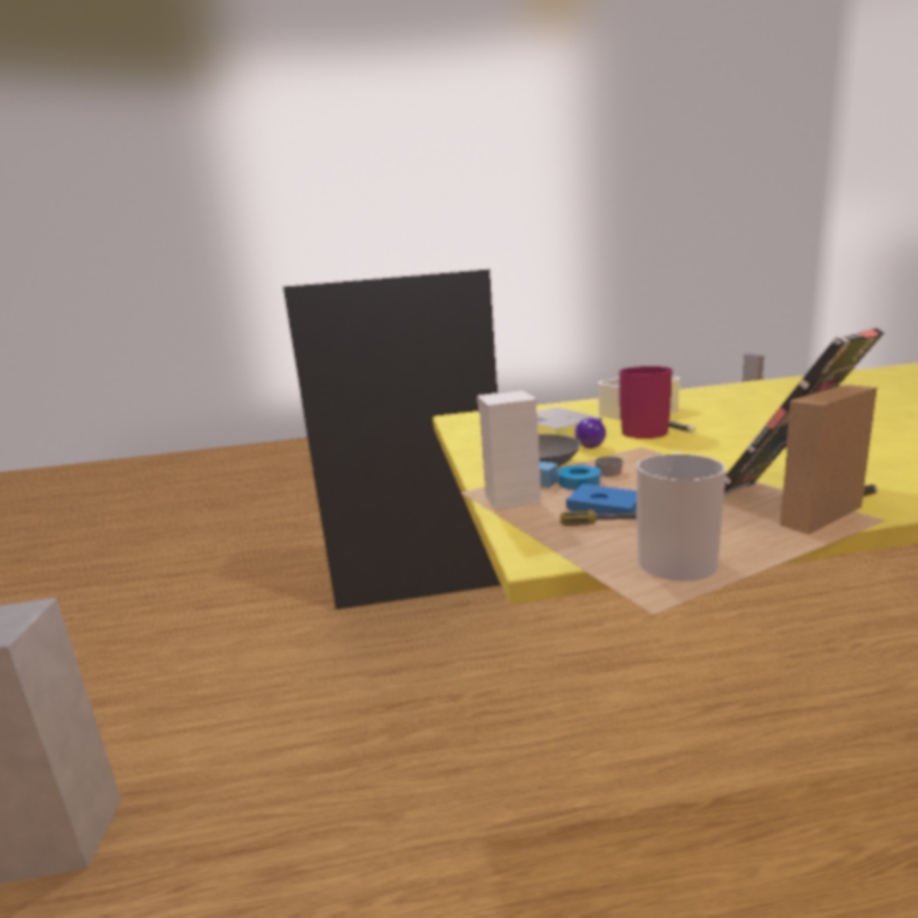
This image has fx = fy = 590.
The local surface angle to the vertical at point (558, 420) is 89 degrees.
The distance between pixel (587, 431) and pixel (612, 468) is 14 centimetres.
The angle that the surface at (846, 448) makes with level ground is 90 degrees.
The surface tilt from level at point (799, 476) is 90 degrees.
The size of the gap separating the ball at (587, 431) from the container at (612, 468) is 9 centimetres.
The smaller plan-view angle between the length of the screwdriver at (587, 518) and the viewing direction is 83 degrees.
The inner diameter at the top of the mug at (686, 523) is 8 centimetres.
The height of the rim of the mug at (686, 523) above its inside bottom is 11 centimetres.
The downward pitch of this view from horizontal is 17 degrees.
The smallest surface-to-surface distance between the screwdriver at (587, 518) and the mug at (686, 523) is 4 centimetres.
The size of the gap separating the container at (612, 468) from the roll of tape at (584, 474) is 1 centimetre.
